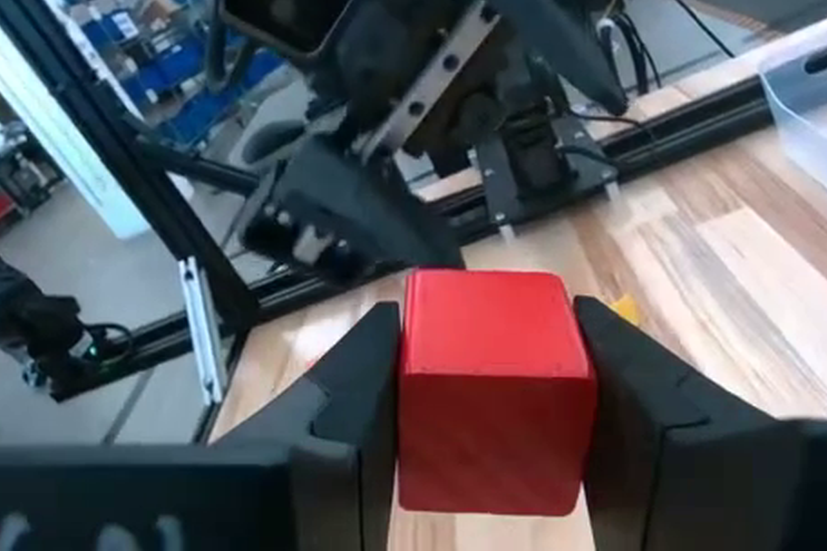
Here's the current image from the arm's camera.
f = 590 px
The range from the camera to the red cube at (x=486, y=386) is 7.9 centimetres.
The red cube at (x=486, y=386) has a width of 2.7 centimetres.
